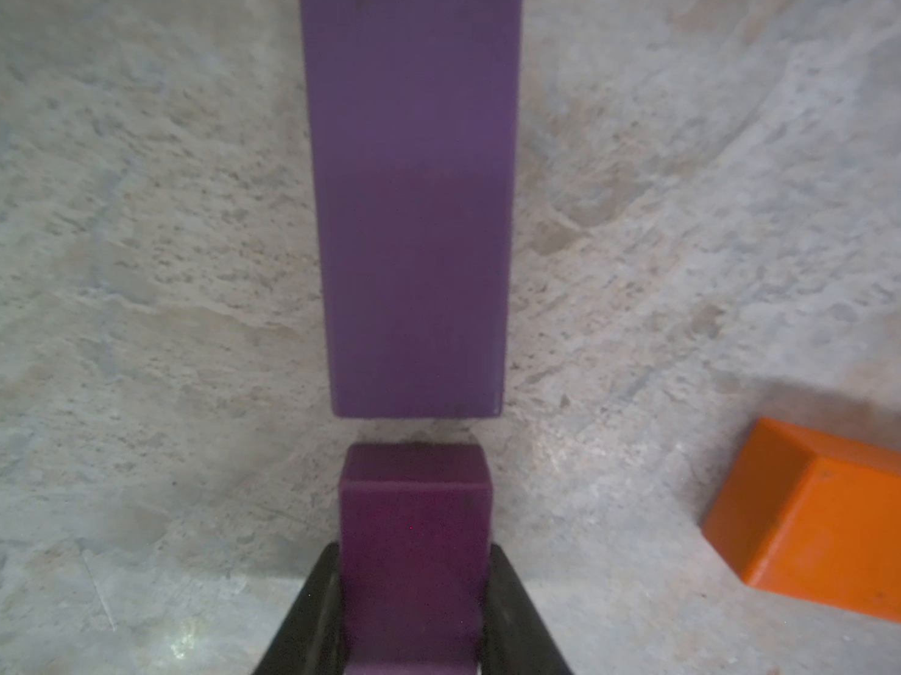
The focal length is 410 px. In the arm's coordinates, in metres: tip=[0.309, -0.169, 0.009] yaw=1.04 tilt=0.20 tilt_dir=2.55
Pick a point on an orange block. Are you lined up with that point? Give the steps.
Orange block: at (846, 524)
Spot straight below the gripper: (418, 560)
Gap right in the image ≈ 0.079 m
Gap up in the image ≈ 0.021 m
Image right, in the arm's axes = (cos(yaw), sin(yaw)) = (cos(1.04), sin(1.04)) = (0.506, 0.862)
Image up, in the arm's axes = (-sin(yaw), cos(yaw)) = (-0.862, 0.506)
Move = gap right · image right + gap up · image up = 0.079 · (0.506, 0.862) + 0.021 · (-0.862, 0.506) = (0.022, 0.079) m
Goal = tip + move = (0.309, -0.169) + (0.022, 0.079) = (0.331, -0.090) m
Distance to move = √(0.022² + 0.079²) = 0.082 m
Lined up (within 0.02 m)? 0.082 ≥ 0.02, so no
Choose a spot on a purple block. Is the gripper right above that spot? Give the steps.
Purple block: at (416, 490)
Spot straight below the gripper: (418, 560)
Gap right in the image ≈ 0.000 m
Gap up in the image ≈ 0.026 m
Image right, in the arm's axes = (cos(yaw), sin(yaw)) = (cos(1.04), sin(1.04)) = (0.506, 0.862)
Image up, in the arm's axes = (-sin(yaw), cos(yaw)) = (-0.862, 0.506)
Move = gap right · image right + gap up · image up = 0.000 · (0.506, 0.862) + 0.026 · (-0.862, 0.506) = (-0.022, 0.013) m
Goal = tip + move = (0.309, -0.169) + (-0.022, 0.013) = (0.287, -0.156) m
Distance to move = √((-0.022)² + 0.013²) = 0.026 m
Lined up (within 0.02 m)? 0.026 ≥ 0.02, so no
